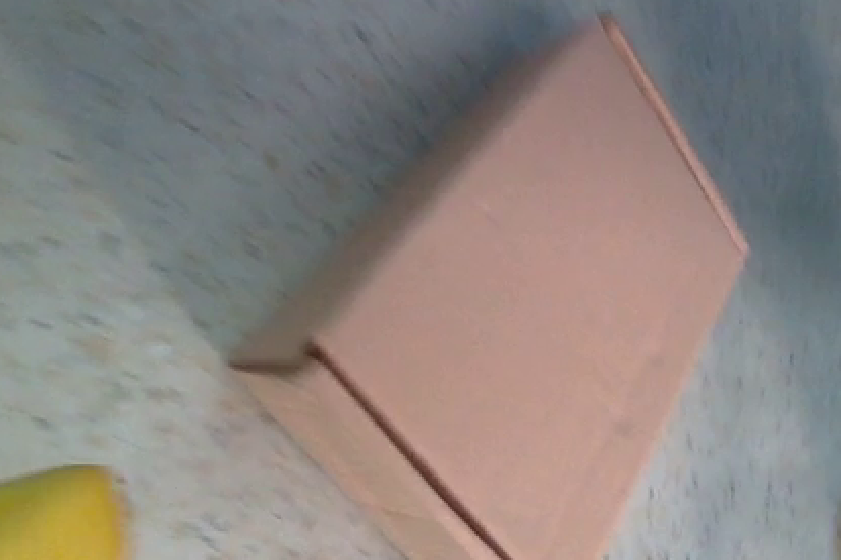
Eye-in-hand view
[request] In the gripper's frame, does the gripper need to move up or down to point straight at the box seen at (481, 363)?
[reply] down
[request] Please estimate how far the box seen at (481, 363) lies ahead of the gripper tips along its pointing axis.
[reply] 3.5 inches
